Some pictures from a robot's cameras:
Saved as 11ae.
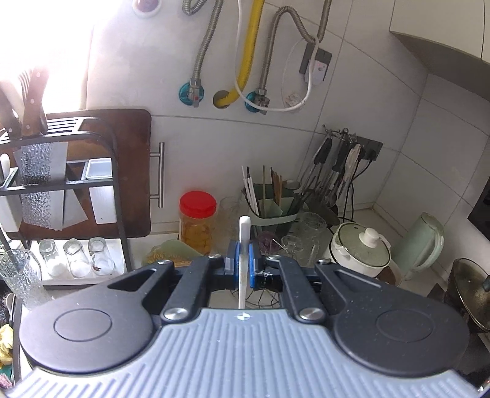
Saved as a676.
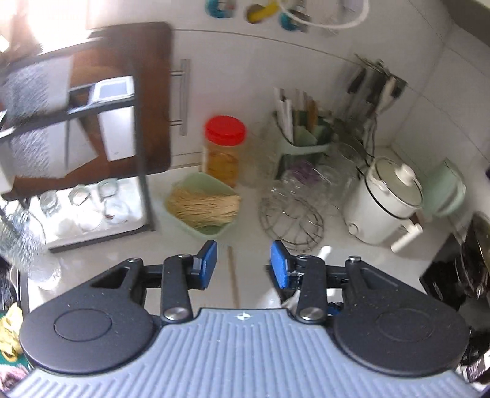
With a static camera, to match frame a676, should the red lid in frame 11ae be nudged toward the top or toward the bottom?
toward the top
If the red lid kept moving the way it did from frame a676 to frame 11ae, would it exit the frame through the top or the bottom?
the bottom
